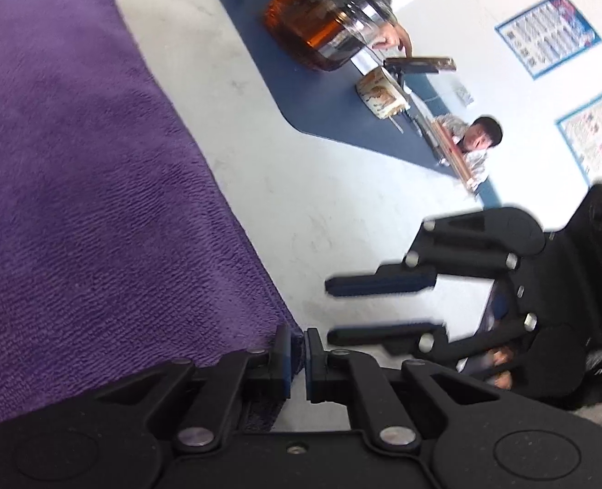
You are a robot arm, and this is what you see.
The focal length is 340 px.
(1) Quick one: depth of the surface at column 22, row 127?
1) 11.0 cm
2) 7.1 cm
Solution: 1)
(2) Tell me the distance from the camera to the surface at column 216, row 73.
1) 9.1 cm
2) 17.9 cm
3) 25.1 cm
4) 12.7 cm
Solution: 3)
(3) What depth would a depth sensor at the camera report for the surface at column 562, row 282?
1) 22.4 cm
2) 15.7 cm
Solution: 2)
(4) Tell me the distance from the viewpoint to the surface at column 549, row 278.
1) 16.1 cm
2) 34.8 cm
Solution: 1)
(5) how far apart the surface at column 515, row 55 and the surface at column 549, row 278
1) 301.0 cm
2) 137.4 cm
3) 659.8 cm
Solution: 1)
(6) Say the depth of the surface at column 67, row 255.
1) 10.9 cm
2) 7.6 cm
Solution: 1)
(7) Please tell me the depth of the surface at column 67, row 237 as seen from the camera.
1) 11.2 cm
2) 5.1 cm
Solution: 1)
